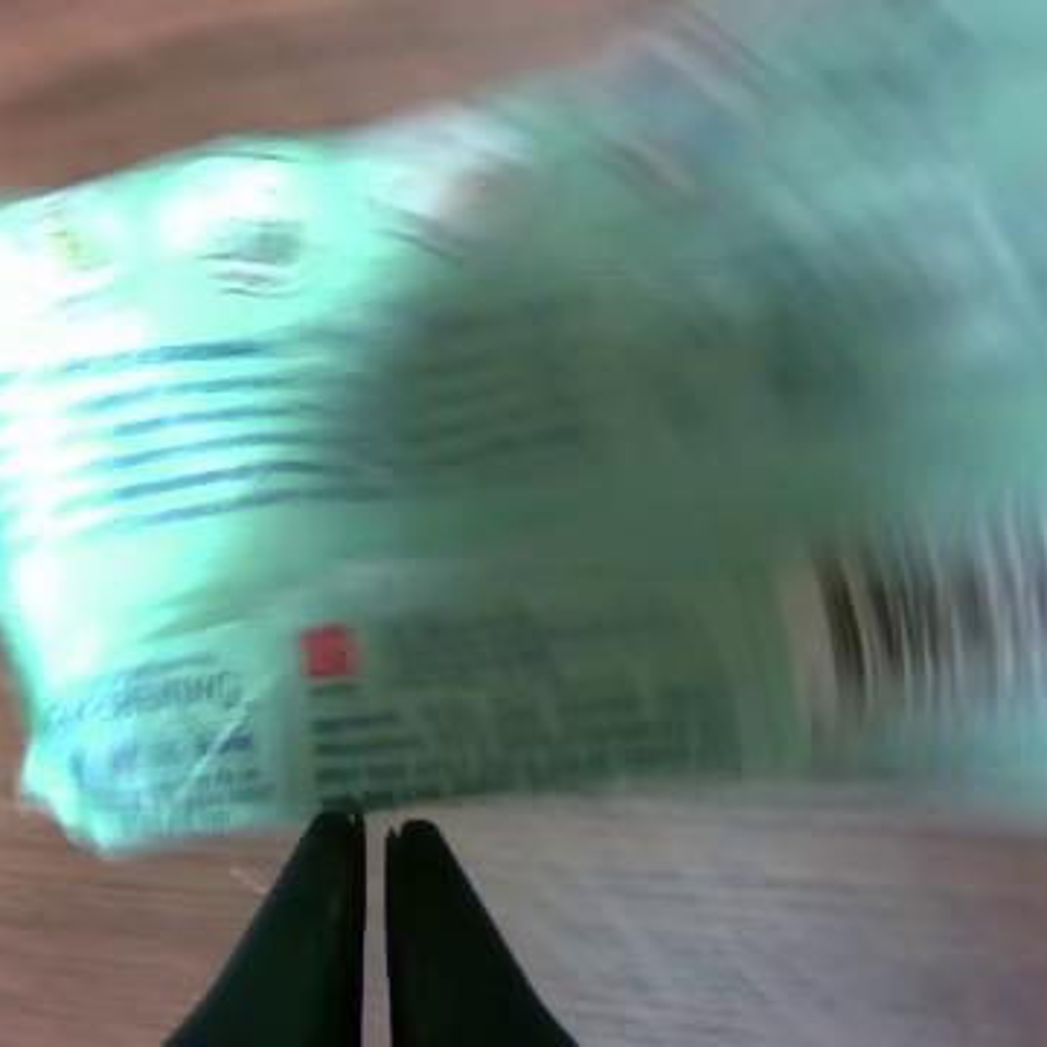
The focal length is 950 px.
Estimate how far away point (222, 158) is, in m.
0.11
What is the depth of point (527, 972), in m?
0.12
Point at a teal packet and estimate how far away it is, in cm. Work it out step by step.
Location: (571, 434)
Endpoints: (548, 81), (567, 787)
Size in pixels = √((567 - 548)² + (787 - 81)²) = 706 px
Actual size ≈ 7.8 cm
Distance from the camera = focal length × actual size / size in pixels = 950 × 7.8 / 706 = 10.5 cm
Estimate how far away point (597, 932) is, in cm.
12.0
